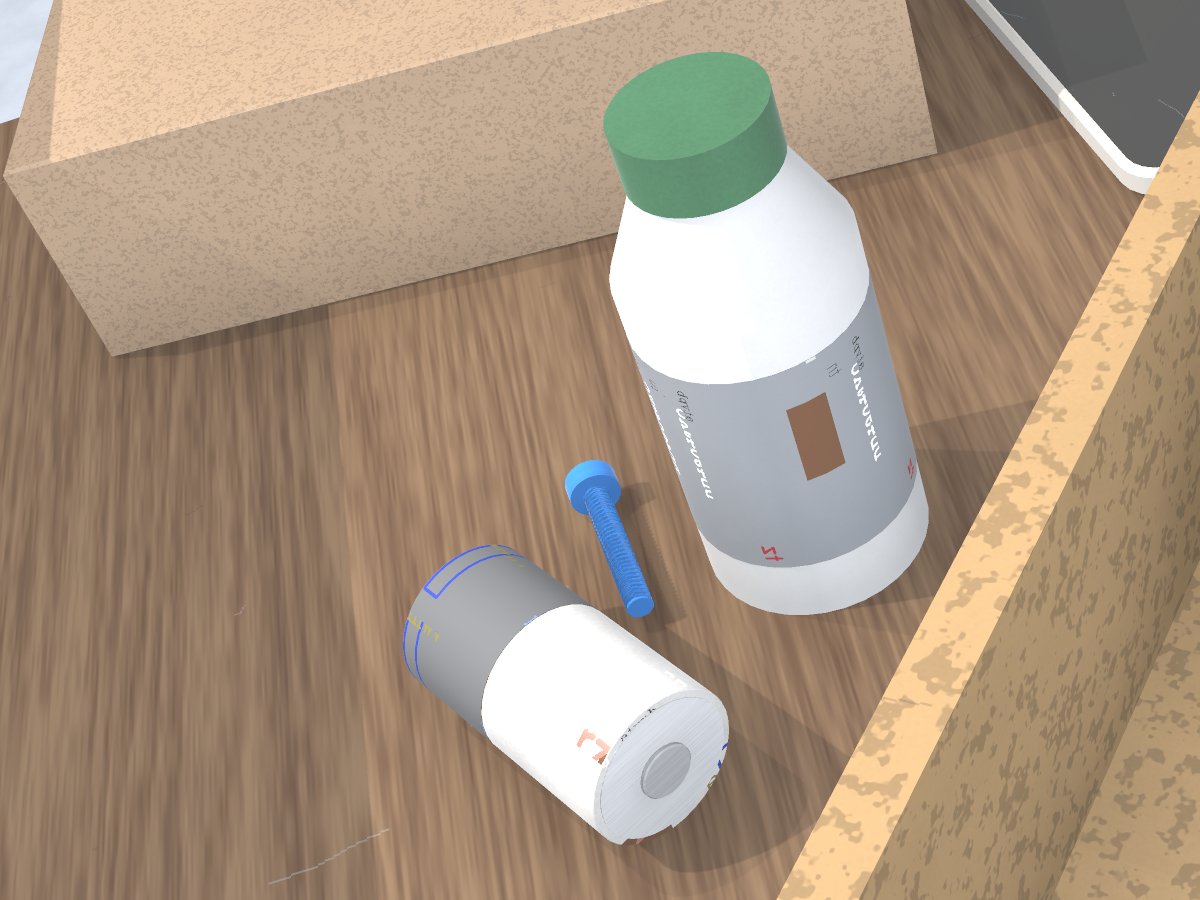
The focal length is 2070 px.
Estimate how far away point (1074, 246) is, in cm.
47.3
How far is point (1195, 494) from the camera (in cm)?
38.7
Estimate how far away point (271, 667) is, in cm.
45.1
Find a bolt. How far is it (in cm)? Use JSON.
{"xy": [599, 502], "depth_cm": 44.6}
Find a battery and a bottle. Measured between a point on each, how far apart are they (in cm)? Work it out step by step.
Battery: pixel (566, 693), depth ≈ 37.9 cm
Bottle: pixel (760, 342), depth ≈ 36.7 cm
Offset across the image ≈ 7.2 cm
Depth offset = 37.9 - 36.7 = 1.2 cm
Distance = sqrt(offset across the image^2 + depth offset^2) = sqrt(7.2^2 + 1.2^2) = 7.3 cm
